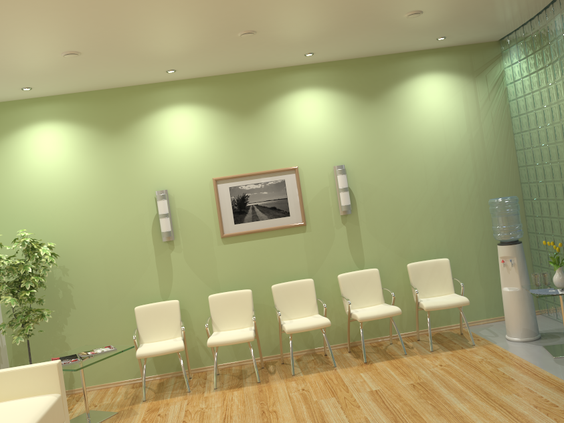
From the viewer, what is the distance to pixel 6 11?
3945mm

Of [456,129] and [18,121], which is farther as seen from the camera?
[456,129]

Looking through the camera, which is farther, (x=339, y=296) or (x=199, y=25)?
(x=339, y=296)

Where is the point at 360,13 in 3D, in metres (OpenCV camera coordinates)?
(0.69, -1.74, 5.15)

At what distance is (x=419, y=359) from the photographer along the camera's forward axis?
6.13 metres

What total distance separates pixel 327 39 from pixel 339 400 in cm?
345

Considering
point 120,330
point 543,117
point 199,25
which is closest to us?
point 199,25

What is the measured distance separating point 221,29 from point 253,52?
38.1 inches

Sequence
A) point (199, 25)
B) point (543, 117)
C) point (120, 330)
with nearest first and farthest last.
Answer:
point (199, 25), point (543, 117), point (120, 330)

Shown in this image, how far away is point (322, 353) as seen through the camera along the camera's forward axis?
685cm

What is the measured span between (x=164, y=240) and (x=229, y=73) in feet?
6.77

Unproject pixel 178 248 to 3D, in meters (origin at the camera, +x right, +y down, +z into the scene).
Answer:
(-1.19, 0.42, 6.80)

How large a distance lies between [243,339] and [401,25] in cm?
352

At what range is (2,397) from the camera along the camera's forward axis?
500 centimetres

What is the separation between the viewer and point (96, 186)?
6712 millimetres

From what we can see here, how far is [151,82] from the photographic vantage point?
22.0 feet

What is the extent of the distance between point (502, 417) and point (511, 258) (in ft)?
7.25

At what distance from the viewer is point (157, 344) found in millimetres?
6338

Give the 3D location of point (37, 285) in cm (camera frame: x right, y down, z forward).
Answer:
(-250, 76, 612)

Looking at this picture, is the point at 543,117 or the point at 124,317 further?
the point at 124,317

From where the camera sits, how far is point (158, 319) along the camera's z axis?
6.61 meters

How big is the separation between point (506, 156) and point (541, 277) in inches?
70.7

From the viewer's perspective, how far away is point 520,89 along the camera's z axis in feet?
22.2
